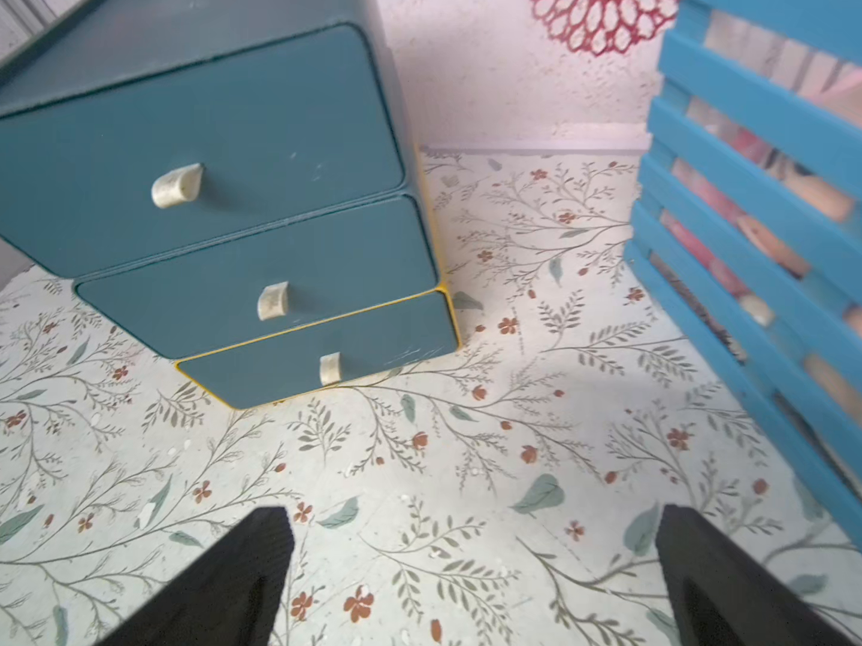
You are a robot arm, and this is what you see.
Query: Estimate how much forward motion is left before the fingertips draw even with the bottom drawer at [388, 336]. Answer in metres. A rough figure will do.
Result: around 0.19 metres
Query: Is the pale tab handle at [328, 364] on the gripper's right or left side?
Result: left
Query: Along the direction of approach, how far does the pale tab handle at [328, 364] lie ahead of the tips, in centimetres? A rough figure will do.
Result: around 17 centimetres
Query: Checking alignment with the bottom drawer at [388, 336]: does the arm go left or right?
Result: left
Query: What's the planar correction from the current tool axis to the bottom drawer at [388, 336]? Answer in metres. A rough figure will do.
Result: 0.06 metres to the left, 0.06 metres down
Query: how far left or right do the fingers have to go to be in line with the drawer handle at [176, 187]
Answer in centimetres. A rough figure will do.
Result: 12 centimetres to the left
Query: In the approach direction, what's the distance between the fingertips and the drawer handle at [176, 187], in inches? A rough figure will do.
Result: around 4 inches
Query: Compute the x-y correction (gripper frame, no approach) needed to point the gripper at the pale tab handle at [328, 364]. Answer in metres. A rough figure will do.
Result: 0.10 metres to the left, 0.07 metres down
